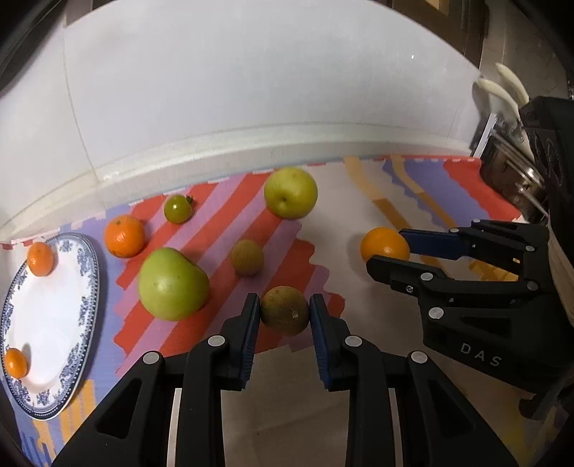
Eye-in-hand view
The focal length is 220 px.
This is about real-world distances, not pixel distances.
Query: Distance from the point at (252, 64) to the point at (192, 168)?
Result: About 12.9 cm
Query: Could you work out the distance between the point at (188, 272) and the point at (273, 108)?
Result: About 19.4 cm
Query: What's the depth of the point at (375, 155) in this frame?
Result: About 28.7 cm
Query: What is the distance between the camera and the point at (273, 108)?
Result: About 21.1 cm
Query: Find the distance between the point at (146, 115) and the camera.
Result: About 16.2 cm
Query: For this image, determine the depth of the point at (252, 64).
Result: About 16.4 cm
